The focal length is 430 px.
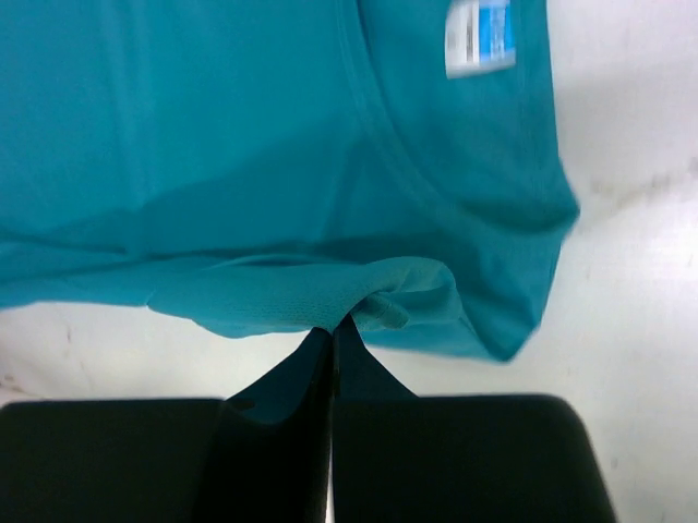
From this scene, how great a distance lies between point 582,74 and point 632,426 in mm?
176

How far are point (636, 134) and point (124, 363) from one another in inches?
18.10

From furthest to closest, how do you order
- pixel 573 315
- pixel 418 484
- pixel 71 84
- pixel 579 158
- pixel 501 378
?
1. pixel 71 84
2. pixel 501 378
3. pixel 573 315
4. pixel 579 158
5. pixel 418 484

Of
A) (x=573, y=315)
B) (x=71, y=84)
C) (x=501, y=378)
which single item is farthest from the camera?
(x=71, y=84)

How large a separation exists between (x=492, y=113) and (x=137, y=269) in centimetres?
28.7

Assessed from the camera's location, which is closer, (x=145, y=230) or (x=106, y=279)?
(x=145, y=230)

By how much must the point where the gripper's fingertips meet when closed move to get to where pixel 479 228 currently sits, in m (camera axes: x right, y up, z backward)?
(0.066, 0.037, -0.055)

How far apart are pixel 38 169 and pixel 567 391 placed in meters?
0.413

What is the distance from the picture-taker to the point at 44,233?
0.383m

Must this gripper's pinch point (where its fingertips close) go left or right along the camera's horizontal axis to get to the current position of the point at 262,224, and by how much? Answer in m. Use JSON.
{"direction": "left", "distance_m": 0.050}

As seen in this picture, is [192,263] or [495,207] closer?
[495,207]

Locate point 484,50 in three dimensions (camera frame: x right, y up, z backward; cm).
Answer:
(5.3, 8.5, -16.9)

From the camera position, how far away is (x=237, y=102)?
0.235 meters

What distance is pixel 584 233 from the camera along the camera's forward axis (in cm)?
18.8

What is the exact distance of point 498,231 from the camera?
0.657 feet

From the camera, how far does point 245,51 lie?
0.718 feet

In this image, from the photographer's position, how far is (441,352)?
0.250m

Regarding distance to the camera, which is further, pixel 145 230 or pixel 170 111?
pixel 145 230

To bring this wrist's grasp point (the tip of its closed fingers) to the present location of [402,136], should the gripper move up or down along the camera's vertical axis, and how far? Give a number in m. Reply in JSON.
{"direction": "up", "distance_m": 0.080}

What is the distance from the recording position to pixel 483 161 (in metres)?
0.191

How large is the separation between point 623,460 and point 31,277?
506 millimetres

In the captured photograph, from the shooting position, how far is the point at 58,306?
444 mm

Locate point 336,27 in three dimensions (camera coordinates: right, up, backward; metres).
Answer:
(-0.007, 0.108, -0.193)

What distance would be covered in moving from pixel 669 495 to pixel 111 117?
40.2cm

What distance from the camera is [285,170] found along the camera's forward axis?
24.1 cm

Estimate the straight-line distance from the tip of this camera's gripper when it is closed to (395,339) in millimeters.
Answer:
115

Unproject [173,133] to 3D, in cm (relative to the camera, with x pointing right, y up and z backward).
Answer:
(-11.0, 8.2, -26.5)
